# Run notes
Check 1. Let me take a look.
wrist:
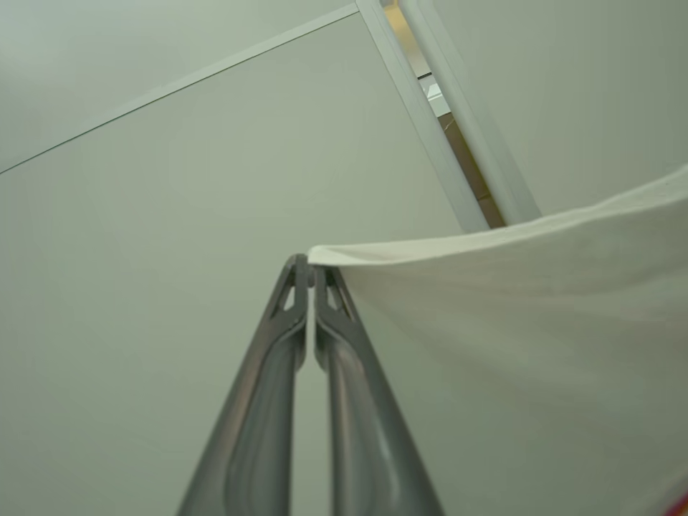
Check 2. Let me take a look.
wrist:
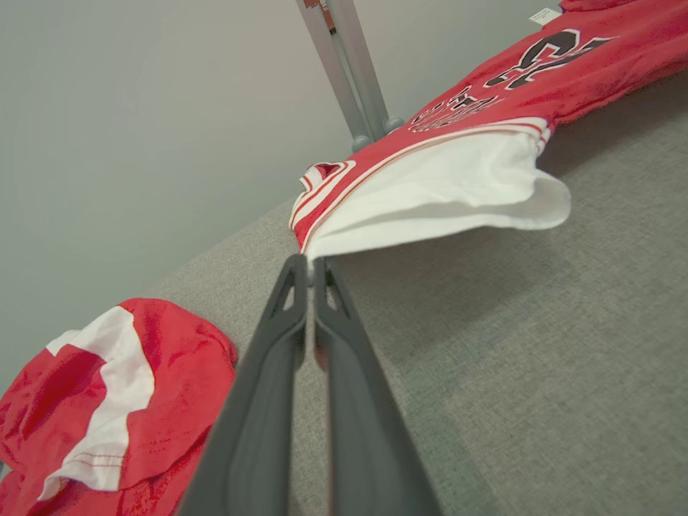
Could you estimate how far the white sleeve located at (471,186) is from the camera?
5.5 inches.
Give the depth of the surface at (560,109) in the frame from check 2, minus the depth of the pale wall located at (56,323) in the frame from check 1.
-10.1 inches.
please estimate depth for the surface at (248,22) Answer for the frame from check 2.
19.2 inches.
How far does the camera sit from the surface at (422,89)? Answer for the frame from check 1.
18.7 inches.
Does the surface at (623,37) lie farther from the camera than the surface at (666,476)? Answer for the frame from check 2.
Yes.
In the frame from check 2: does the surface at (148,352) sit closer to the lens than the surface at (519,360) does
No.
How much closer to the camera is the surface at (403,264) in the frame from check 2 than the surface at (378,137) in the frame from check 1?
9.5 inches.
